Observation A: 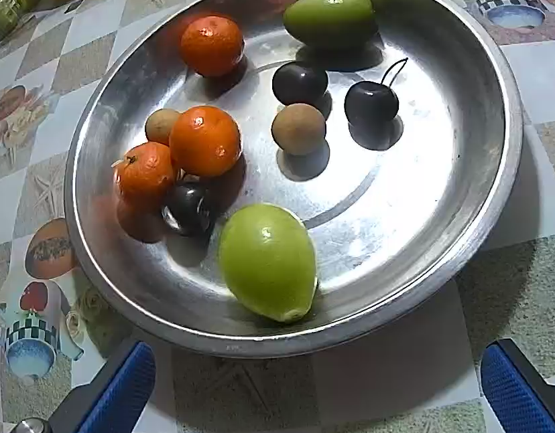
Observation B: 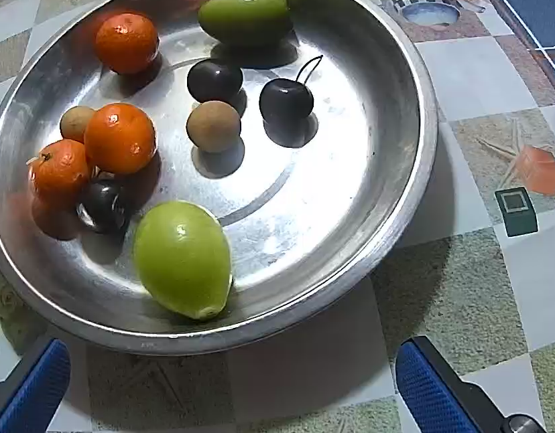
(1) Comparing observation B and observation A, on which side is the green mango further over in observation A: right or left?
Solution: Right
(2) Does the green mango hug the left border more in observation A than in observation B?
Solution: No
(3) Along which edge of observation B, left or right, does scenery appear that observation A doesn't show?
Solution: Right
